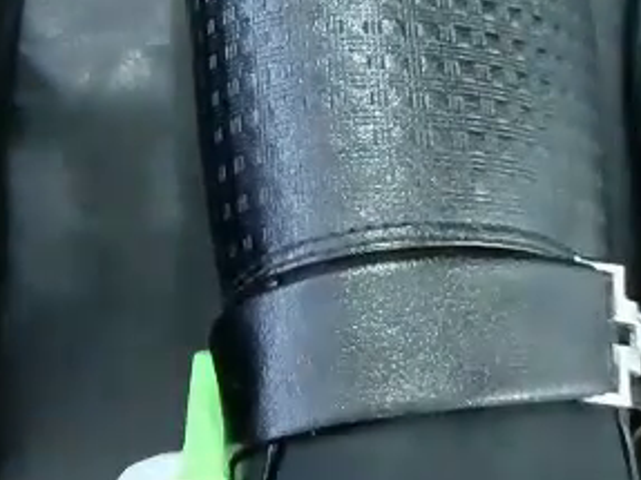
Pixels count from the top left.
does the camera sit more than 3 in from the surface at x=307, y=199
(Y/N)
Y

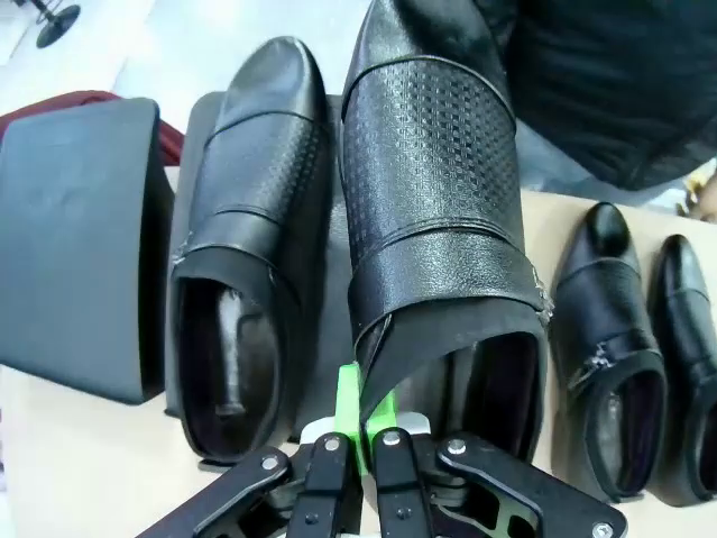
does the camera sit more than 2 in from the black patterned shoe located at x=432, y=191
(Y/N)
Y

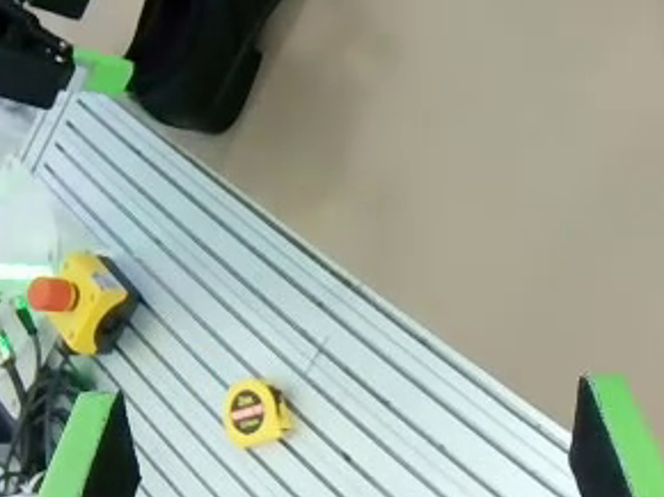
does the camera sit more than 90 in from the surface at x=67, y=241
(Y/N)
N

